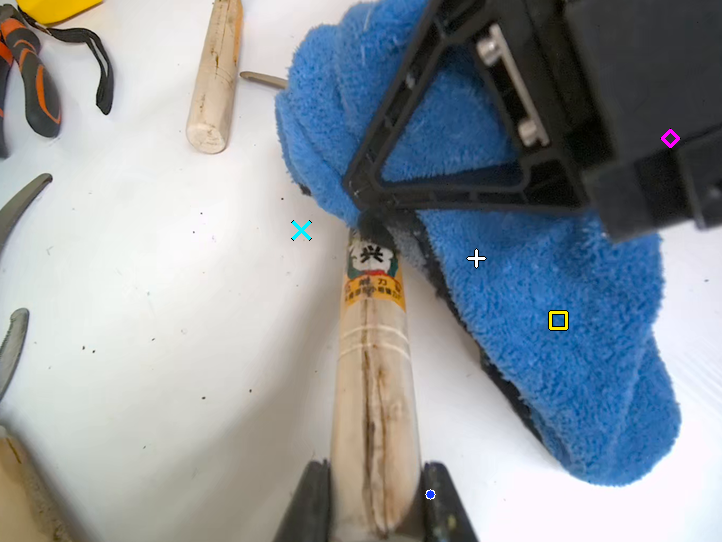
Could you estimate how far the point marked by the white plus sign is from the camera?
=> 122 mm
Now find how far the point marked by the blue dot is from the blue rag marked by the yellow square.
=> 76 mm
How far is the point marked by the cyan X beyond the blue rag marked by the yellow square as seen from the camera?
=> 97 mm
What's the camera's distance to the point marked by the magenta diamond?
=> 61 mm
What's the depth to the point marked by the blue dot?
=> 69 mm
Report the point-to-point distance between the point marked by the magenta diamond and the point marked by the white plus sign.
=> 65 mm
